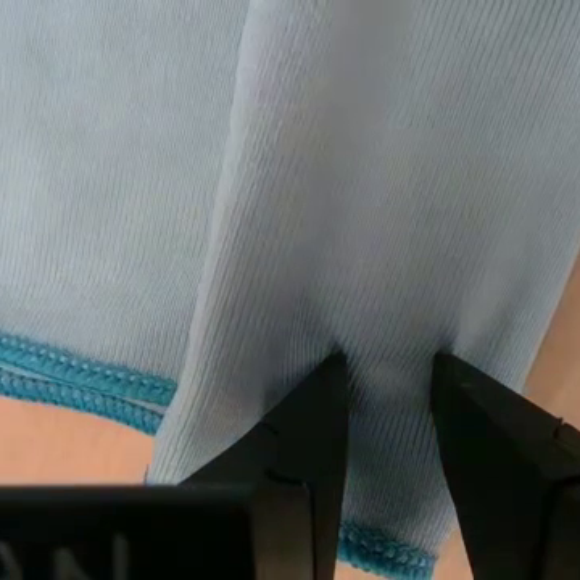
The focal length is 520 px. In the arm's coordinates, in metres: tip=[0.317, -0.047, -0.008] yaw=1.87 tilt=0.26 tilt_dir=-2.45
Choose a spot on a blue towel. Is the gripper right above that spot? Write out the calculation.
Blue towel: pixel (379, 348)
Going straight down, the gripper lands at: (384, 386)
Error right in the image ≈ -0.001 m
Error up in the image ≈ 0.009 m
Image right, in the arm's axes = (cos(yaw), sin(yaw)) = (cos(1.87), sin(1.87)) = (-0.295, 0.956)
Image up, in the arm's axes = (-sin(yaw), cos(yaw)) = (-0.956, -0.295)
Move = error right * image right + error up * image up = -0.001 * (-0.295, 0.956) + 0.009 * (-0.956, -0.295) = (-0.008, -0.004) m
New position = tip + move = (0.317, -0.047) + (-0.008, -0.004) = (0.309, -0.051) m
Distance to move = sqrt((-0.008)^2 + (-0.004)^2) = 0.009 m
Lined up (within 0.02 m)? 0.009 < 0.02, so yes
